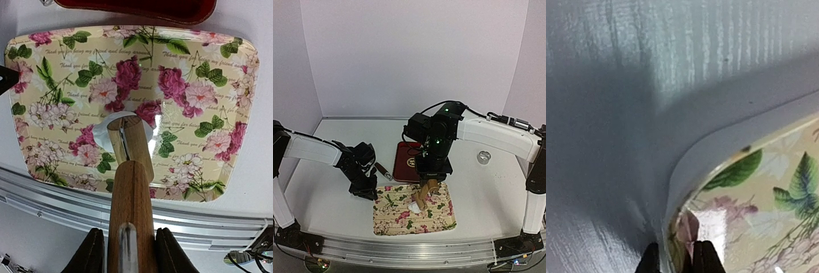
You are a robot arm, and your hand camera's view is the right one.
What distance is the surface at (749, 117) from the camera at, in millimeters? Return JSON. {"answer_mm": 81}
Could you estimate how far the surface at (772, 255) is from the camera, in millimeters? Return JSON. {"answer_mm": 133}
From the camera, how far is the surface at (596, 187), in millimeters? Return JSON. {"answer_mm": 75}
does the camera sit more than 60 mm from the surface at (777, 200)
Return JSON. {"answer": true}
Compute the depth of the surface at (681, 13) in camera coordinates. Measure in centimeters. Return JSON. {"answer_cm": 5.9}
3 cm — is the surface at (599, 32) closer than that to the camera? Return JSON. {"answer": false}
